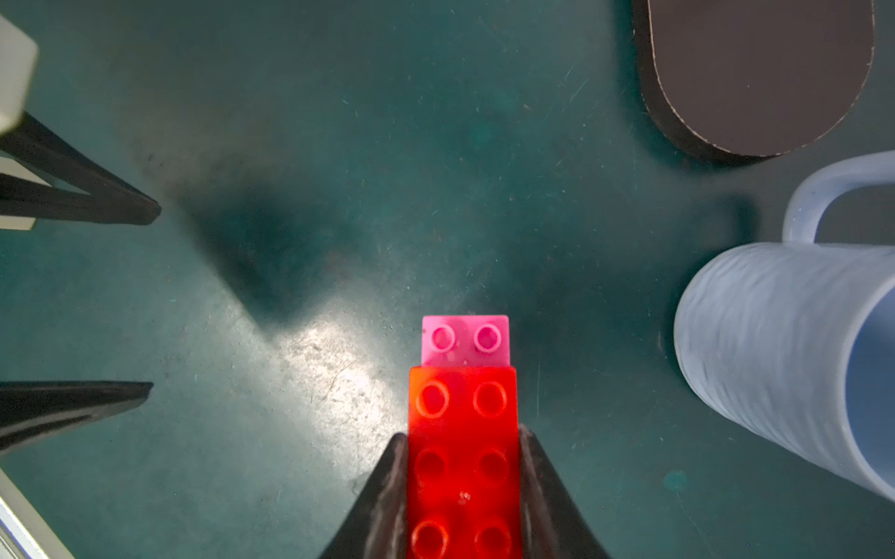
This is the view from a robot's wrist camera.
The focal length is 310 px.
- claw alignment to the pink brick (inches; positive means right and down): [0.1, -1.3]
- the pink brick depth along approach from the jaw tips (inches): 0.4
